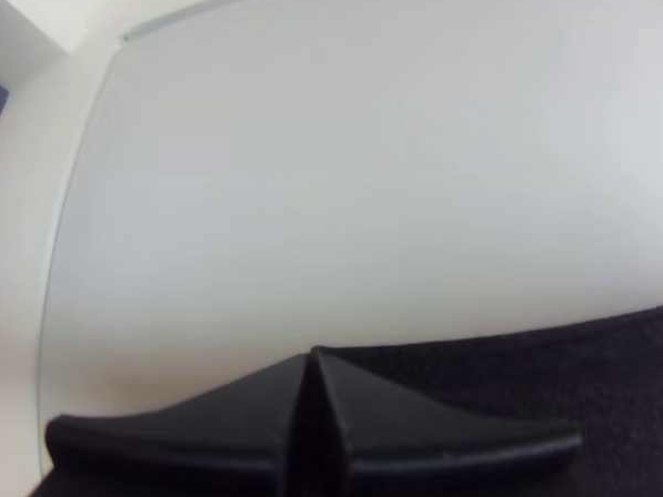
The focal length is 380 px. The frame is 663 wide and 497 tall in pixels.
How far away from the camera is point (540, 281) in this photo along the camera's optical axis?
0.335 metres

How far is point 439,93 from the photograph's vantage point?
1.378ft

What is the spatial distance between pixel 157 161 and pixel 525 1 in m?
0.600

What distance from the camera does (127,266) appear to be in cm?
47.0

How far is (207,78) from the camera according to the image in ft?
1.749

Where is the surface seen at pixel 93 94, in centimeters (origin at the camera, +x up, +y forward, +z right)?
(31.8, 62.0, -47.2)

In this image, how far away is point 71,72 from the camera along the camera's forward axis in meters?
0.689

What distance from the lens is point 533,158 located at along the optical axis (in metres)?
0.370

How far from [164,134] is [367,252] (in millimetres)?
361

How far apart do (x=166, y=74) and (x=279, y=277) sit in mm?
434

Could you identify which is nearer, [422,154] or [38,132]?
[422,154]

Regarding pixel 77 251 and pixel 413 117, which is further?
pixel 77 251

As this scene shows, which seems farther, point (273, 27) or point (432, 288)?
point (273, 27)

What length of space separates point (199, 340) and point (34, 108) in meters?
0.809

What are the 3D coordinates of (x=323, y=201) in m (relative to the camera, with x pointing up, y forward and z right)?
(0.052, 0.419, -0.008)

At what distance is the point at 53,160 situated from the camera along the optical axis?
600 millimetres

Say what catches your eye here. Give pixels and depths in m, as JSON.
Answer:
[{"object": "white board", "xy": [448, 159], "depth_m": 0.395}]

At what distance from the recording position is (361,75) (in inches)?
17.94
